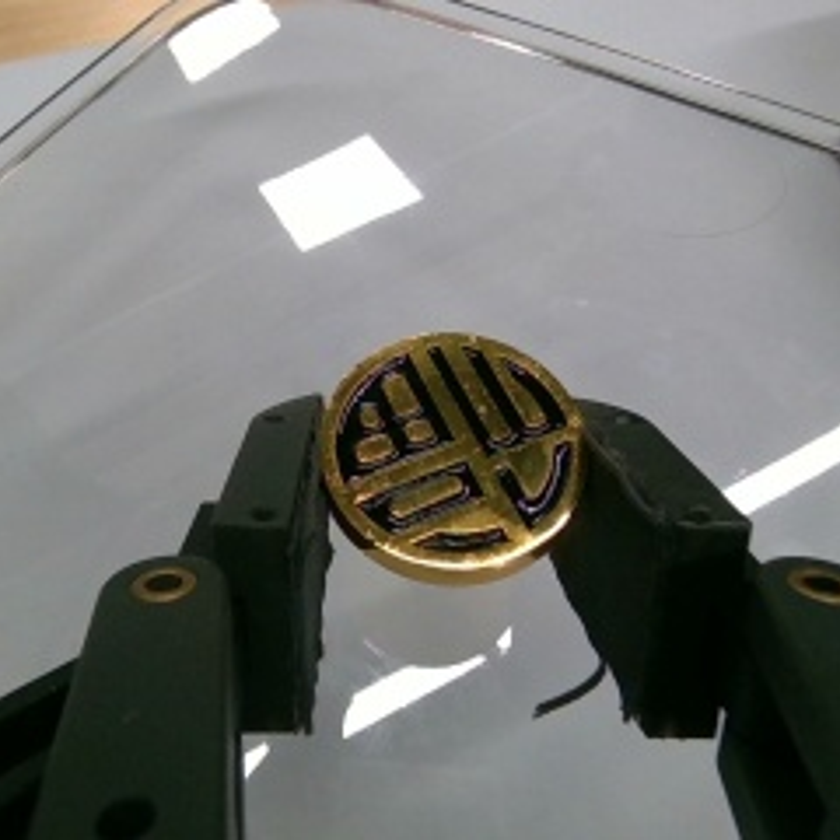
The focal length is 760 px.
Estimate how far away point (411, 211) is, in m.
0.211
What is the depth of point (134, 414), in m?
0.179
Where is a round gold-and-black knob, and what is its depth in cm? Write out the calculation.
Position in the image: (456, 453)
Edge pixels: (323, 456), (586, 456)
Size in pixels = 586 - 323 = 263 px
Actual size ≈ 3.2 cm
Depth = focal length × actual size / size in pixels = 760 × 3.2 / 263 = 9.2 cm
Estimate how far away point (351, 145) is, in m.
0.220
